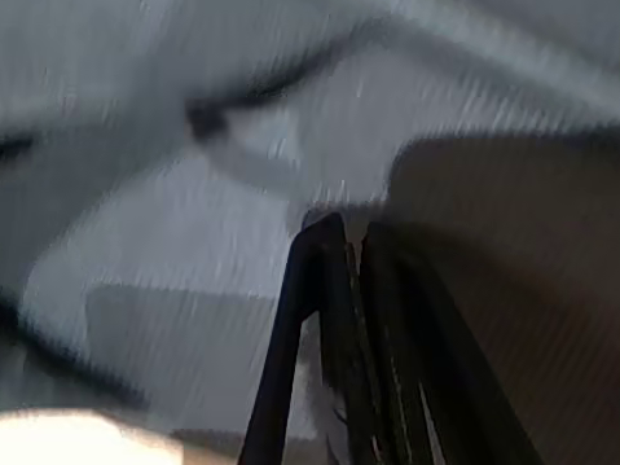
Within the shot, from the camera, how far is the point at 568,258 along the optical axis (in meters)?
0.129

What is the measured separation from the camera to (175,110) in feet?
0.474

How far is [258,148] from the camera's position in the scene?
0.463ft

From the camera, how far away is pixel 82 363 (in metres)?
0.157

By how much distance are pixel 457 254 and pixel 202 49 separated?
54 millimetres

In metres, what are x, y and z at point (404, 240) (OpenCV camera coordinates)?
(0.015, 0.001, 0.132)

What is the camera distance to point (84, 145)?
15.0cm

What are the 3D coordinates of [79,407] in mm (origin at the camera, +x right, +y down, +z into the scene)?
(-44, 34, 159)

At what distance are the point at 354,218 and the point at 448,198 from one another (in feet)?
0.051

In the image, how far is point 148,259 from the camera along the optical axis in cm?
15.0

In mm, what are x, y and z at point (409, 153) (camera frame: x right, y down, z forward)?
(16, -12, 134)

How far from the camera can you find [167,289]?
0.491 ft

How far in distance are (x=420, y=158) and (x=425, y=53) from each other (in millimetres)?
16

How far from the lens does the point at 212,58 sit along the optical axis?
140mm

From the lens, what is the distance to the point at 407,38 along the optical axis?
13.1 cm
